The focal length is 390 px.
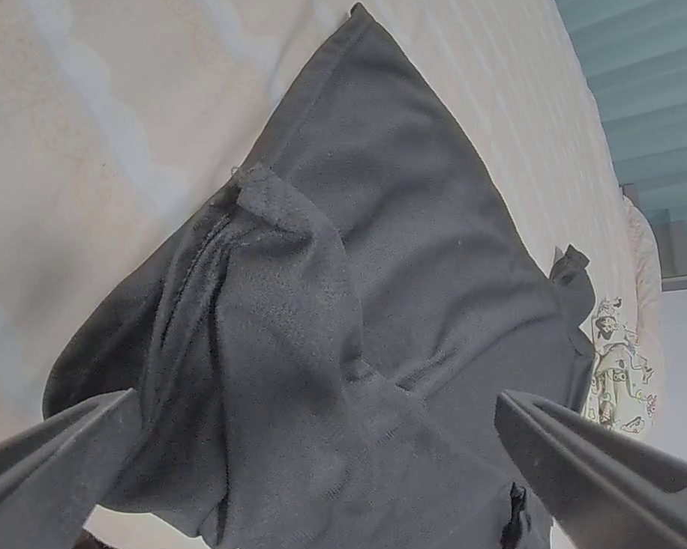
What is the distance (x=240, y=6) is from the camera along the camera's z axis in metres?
0.158

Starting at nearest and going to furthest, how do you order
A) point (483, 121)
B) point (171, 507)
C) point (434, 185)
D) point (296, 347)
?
point (171, 507) → point (296, 347) → point (434, 185) → point (483, 121)

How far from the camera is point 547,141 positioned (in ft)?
1.756

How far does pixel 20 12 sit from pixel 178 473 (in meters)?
0.172

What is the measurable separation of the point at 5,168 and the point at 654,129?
1965mm

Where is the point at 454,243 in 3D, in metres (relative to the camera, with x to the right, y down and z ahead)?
(0.079, -0.021, 0.274)

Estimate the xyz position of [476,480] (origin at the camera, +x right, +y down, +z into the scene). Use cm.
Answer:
(10.5, 16.4, 28.8)

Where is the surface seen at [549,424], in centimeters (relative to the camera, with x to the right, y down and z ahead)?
(4.5, 3.4, 8.0)

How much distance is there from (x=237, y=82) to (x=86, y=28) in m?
0.069

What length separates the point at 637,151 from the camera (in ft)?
4.711

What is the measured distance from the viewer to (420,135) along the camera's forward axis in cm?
24.8

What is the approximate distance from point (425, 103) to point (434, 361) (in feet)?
0.571

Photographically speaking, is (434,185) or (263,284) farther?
(434,185)

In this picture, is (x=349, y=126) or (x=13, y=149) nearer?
(x=13, y=149)

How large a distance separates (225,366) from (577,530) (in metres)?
0.113

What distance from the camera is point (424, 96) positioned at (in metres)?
0.253

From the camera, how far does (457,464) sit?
0.868ft

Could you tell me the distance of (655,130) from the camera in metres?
1.326

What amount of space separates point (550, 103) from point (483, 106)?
13.83 inches

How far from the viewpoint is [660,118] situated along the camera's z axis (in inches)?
50.28

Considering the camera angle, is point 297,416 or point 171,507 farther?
point 297,416

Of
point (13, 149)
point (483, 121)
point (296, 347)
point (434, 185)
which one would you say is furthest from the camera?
point (483, 121)

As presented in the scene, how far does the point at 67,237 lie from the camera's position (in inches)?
4.32
